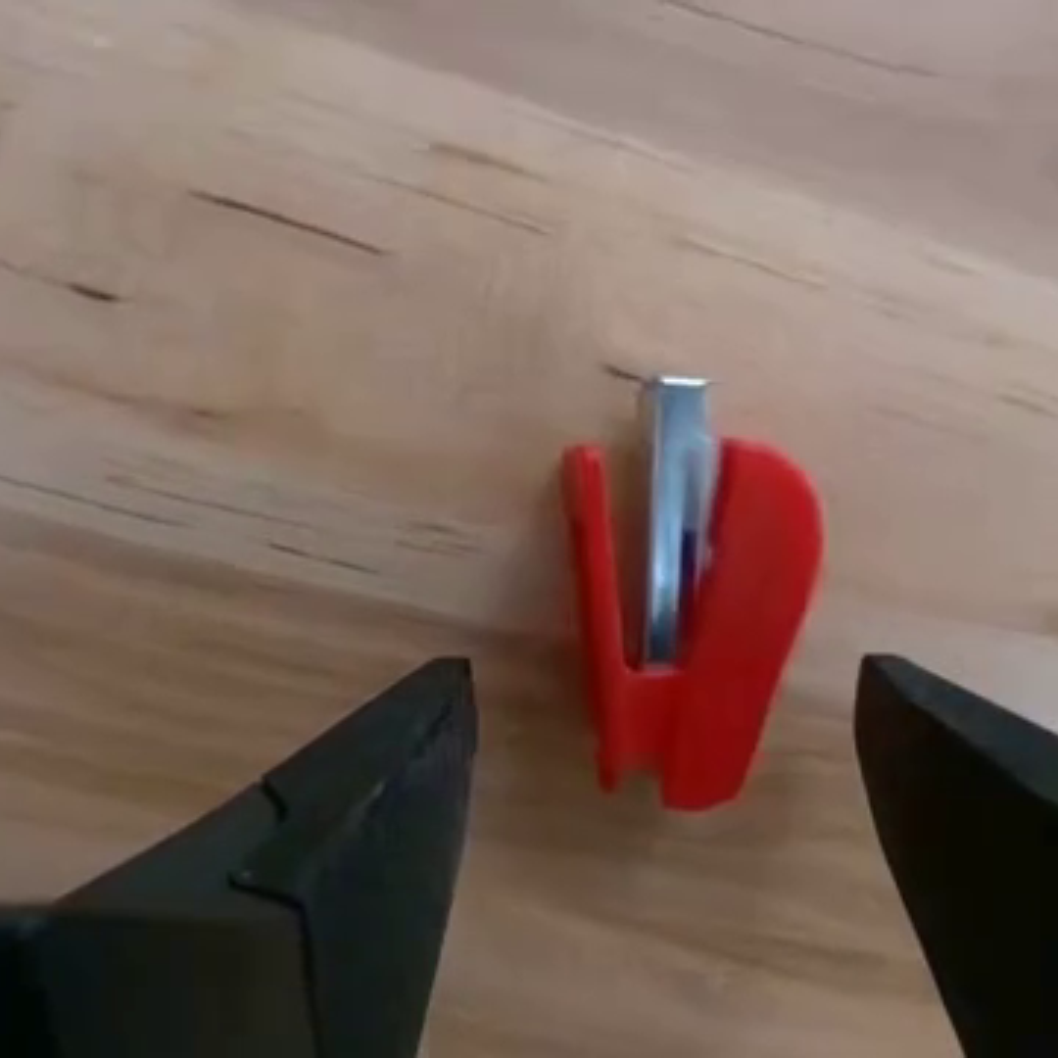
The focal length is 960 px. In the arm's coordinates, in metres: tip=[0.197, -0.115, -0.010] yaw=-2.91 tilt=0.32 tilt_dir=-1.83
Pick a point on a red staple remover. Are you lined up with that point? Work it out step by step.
Red staple remover: pixel (736, 527)
Spot straight below the gripper: (684, 694)
Error right in the image ≈ 0.004 m
Error up in the image ≈ 0.020 m
Image right, in the arm's axes = (cos(yaw), sin(yaw)) = (cos(-2.91), sin(-2.91)) = (-0.973, -0.230)
Image up, in the arm's axes = (-sin(yaw), cos(yaw)) = (0.230, -0.973)
Move = error right · image right + error up · image up = 0.004 · (-0.973, -0.230) + 0.020 · (0.230, -0.973) = (0.001, -0.020) m
Target = tip + move = (0.197, -0.115) + (0.001, -0.020) = (0.198, -0.135) m
Distance to move = √(0.001² + (-0.020)²) = 0.02002 m
Lined up (within 0.02 m)? 0.02002 ≥ 0.02, so no
